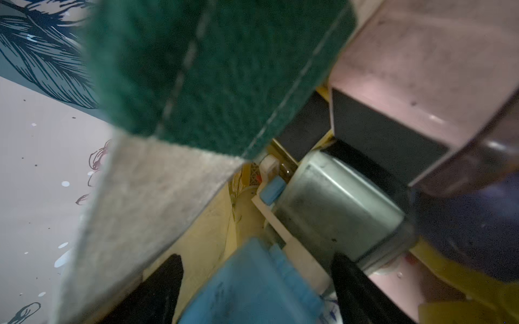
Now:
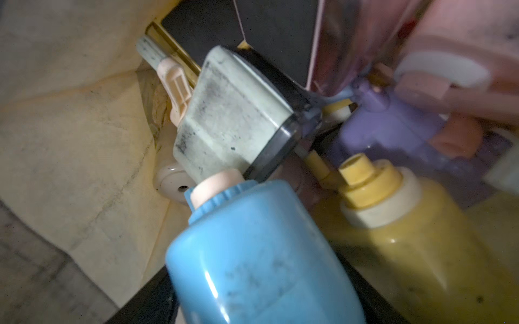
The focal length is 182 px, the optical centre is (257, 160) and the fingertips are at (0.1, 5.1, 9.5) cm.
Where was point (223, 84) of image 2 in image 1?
[325, 184]
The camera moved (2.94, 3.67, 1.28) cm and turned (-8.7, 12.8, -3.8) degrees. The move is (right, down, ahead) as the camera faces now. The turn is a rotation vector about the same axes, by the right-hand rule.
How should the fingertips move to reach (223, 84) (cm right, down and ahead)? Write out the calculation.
In image 1: (325, 184)
Lens distortion: small, but non-square pixels can throw off triangulation
Depth ~ 8.3 cm
Right of the camera ~ -1.6 cm
Down from the camera ~ -3.2 cm
Offset = (right, down, depth) - fingertips = (-1.6, -3.2, 8.3) - (0.1, 5.1, 9.5) = (-1.7, -8.3, -1.2) cm
Is that point where the fingertips would close? no
